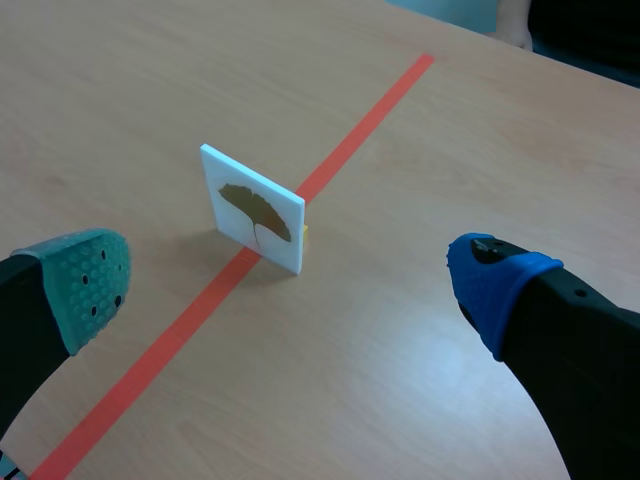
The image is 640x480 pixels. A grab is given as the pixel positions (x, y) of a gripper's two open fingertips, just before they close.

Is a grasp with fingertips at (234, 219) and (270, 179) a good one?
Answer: Yes

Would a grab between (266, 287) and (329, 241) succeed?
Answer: No

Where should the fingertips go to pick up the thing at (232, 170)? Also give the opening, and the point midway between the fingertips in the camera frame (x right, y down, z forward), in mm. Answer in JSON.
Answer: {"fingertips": [[190, 201], [251, 165]], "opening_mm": 56, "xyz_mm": [-80, -42, 300]}

